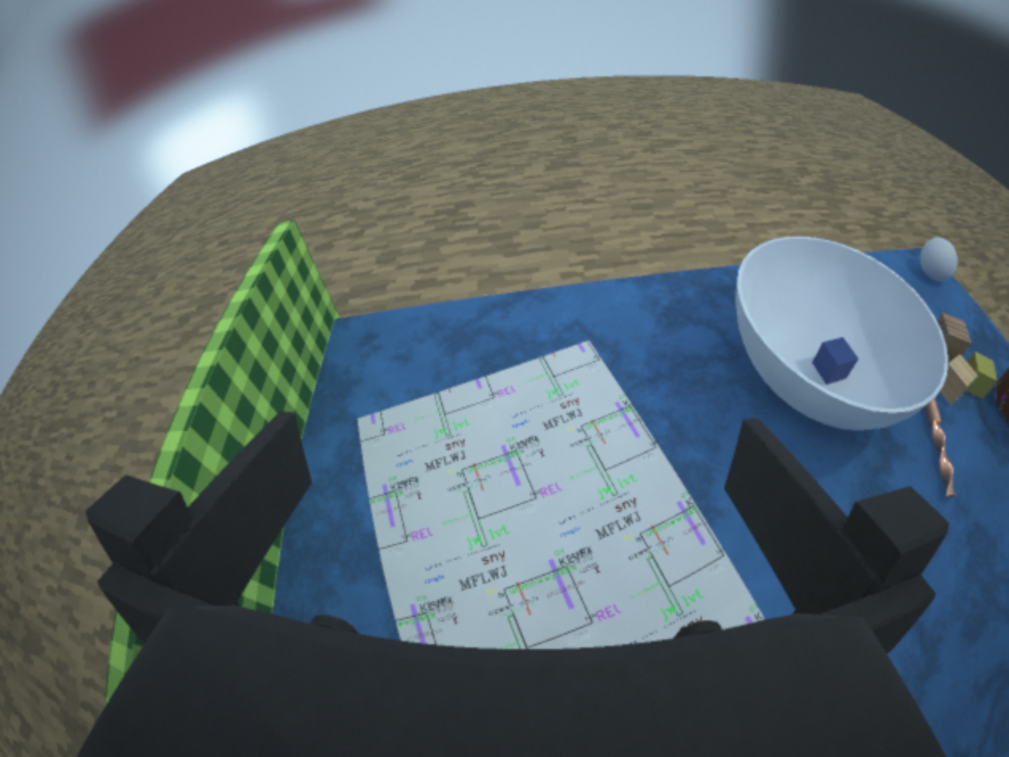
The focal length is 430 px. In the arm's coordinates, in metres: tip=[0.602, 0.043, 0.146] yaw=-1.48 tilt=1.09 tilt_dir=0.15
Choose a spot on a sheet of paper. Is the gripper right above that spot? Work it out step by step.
Sheet of paper: at (540, 516)
Where the gripper would land if lowered vertically: (552, 597)
Offset right in the image ≈ -0.007 m
Offset up in the image ≈ 0.056 m
Image right, in the arm's axes = (cos(yaw), sin(yaw)) = (cos(-1.48), sin(-1.48)) = (0.091, -0.996)
Image up, in the arm's axes = (-sin(yaw), cos(yaw)) = (0.996, 0.091)
Move = offset right × image right + offset up × image up = -0.007 × (0.091, -0.996) + 0.056 × (0.996, 0.091) = (0.055, 0.012) m
New position = tip + move = (0.602, 0.043) + (0.055, 0.012) = (0.657, 0.055) m
Distance to move = √(0.055² + 0.012²) = 0.056 m
Lined up (within 0.02 m)? 0.056 ≥ 0.02, so no
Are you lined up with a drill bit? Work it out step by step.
Drill bit: at (939, 447)
Where the gripper would land if lowered vertically: (552, 597)
Offset right in the image ≈ 0.337 m
Offset up in the image ≈ 0.049 m
Image right, in the arm's axes = (cos(yaw), sin(yaw)) = (cos(-1.48), sin(-1.48)) = (0.091, -0.996)
Image up, in the arm's axes = (-sin(yaw), cos(yaw)) = (0.996, 0.091)
Move = offset right × image right + offset up × image up = 0.337 × (0.091, -0.996) + 0.049 × (0.996, 0.091) = (0.079, -0.331) m
New position = tip + move = (0.602, 0.043) + (0.079, -0.331) = (0.681, -0.288) m
Distance to move = √(0.079² + (-0.331)²) = 0.340 m
Lined up (within 0.02 m)? 0.340 ≥ 0.02, so no
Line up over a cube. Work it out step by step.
Cube: at (957, 379)
Where the gripper would land if lowered vertically: (552, 597)
Offset right in the image ≈ 0.390 m
Offset up in the image ≈ 0.101 m
Image right, in the arm's axes = (cos(yaw), sin(yaw)) = (cos(-1.48), sin(-1.48)) = (0.091, -0.996)
Image up, in the arm's axes = (-sin(yaw), cos(yaw)) = (0.996, 0.091)
Move = offset right × image right + offset up × image up = 0.390 × (0.091, -0.996) + 0.101 × (0.996, 0.091) = (0.136, -0.379) m
New position = tip + move = (0.602, 0.043) + (0.136, -0.379) = (0.738, -0.336) m
Distance to move = √(0.136² + (-0.379)²) = 0.403 m
Lined up before moving (within 0.02 m)? 0.403 ≥ 0.02, so no
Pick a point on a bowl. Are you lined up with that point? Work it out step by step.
Bowl: at (829, 304)
Where the gripper would land if lowered vertically: (552, 597)
Offset right in the image ≈ 0.283 m
Offset up in the image ≈ 0.216 m
Image right, in the arm's axes = (cos(yaw), sin(yaw)) = (cos(-1.48), sin(-1.48)) = (0.091, -0.996)
Image up, in the arm's axes = (-sin(yaw), cos(yaw)) = (0.996, 0.091)
Move = offset right × image right + offset up × image up = 0.283 × (0.091, -0.996) + 0.216 × (0.996, 0.091) = (0.241, -0.262) m
New position = tip + move = (0.602, 0.043) + (0.241, -0.262) = (0.843, -0.219) m
Distance to move = √(0.241² + (-0.262)²) = 0.356 m
Lined up (within 0.02 m)? 0.356 ≥ 0.02, so no
